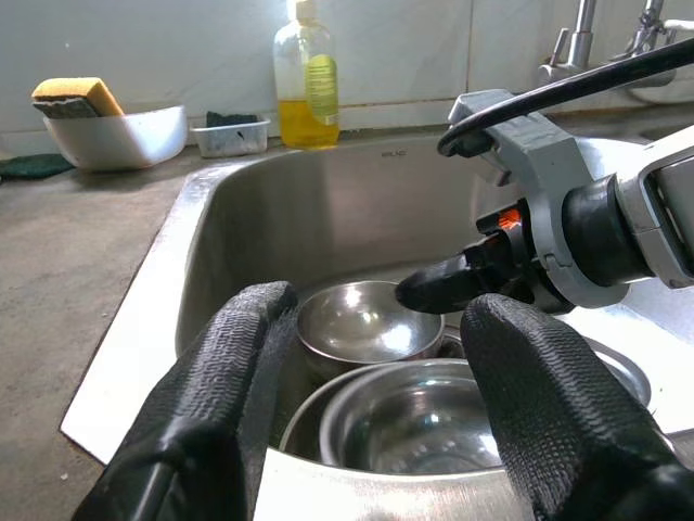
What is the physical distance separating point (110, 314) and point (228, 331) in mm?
155

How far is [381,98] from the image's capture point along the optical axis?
575 mm

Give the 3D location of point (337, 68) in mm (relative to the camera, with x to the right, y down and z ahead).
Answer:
(-16, -239, 550)

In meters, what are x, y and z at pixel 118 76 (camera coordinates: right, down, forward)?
(-0.266, -0.212, 0.506)

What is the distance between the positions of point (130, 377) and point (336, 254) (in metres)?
0.41

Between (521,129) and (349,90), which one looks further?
(349,90)

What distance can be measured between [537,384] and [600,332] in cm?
45.8

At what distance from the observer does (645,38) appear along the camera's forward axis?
1.651ft

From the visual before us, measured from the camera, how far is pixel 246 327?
0.07m

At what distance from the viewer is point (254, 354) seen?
6.9cm

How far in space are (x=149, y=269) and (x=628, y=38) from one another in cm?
68.7

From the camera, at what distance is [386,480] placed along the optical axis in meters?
0.11

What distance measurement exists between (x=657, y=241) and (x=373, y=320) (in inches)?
13.29

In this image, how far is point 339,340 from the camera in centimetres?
45.5

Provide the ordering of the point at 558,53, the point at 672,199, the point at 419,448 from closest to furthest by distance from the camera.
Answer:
the point at 672,199
the point at 419,448
the point at 558,53

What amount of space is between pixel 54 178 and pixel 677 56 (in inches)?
19.89

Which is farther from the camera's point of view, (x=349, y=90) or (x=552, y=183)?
(x=349, y=90)

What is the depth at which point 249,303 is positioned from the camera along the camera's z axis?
0.268 ft

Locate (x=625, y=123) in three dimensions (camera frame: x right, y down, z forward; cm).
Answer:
(35.3, -17.7, 56.5)

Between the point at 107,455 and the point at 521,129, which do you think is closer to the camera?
the point at 107,455

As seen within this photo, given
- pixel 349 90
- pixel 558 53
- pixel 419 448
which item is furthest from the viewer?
pixel 349 90

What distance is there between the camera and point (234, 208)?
41.9 centimetres

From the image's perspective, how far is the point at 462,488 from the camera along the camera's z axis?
0.10m
